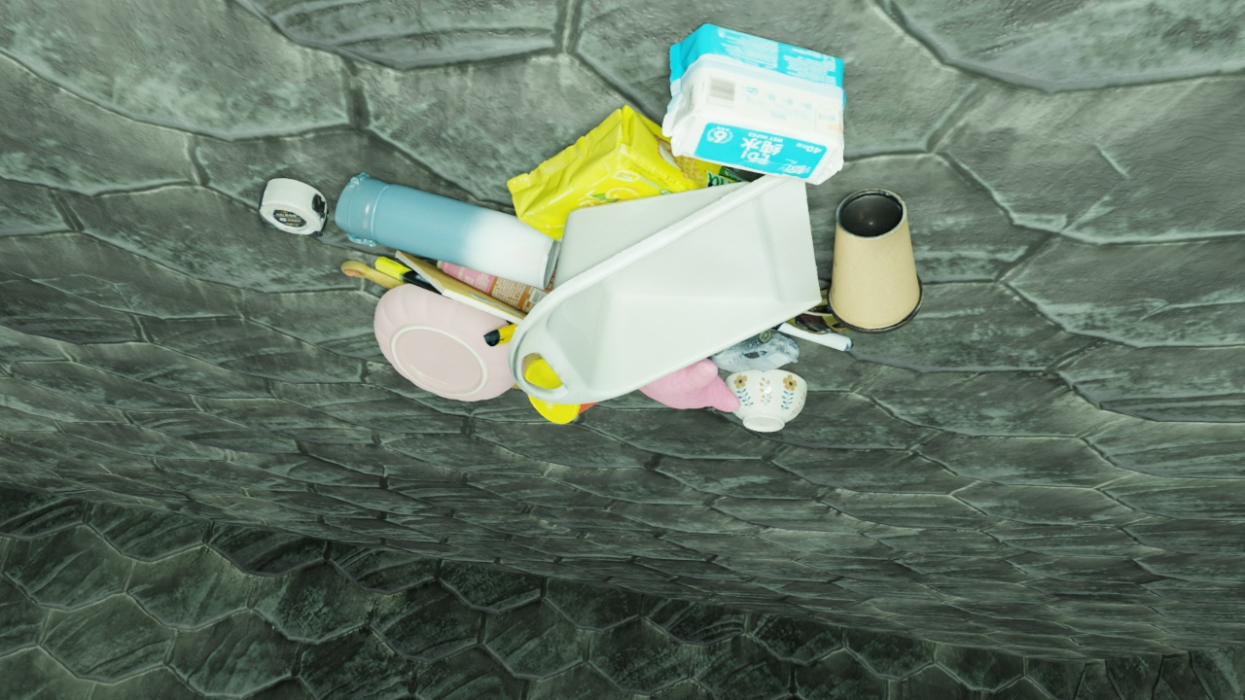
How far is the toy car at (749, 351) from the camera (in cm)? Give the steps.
Edges: (718, 368), (795, 342)
Real size parallel to the image plane ≈ 10.2 cm
Size in pixels = √((795 - 718)² + (368 - 342)²) = 81 px
Focal length ≈ 890 px
Depth = focal length × real size / size in pixels = 890 × 10.2 / 81 = 112.1 cm
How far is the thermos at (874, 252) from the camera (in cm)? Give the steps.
Edges: (875, 189), (874, 332)
Real size parallel to the image plane ≈ 13.6 cm
Size in pixels = √((875 - 874)² + (332 - 189)²) = 143 px
Depth = focal length × real size / size in pixels = 890 × 13.6 / 143 = 84.6 cm
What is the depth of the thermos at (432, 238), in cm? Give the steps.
Edges: (337, 201), (554, 262)
Real size parallel to the image plane ≈ 22.3 cm
Size in pixels = √((554 - 337)² + (262 - 201)²) = 225 px
Depth = focal length × real size / size in pixels = 890 × 22.3 / 225 = 88.2 cm
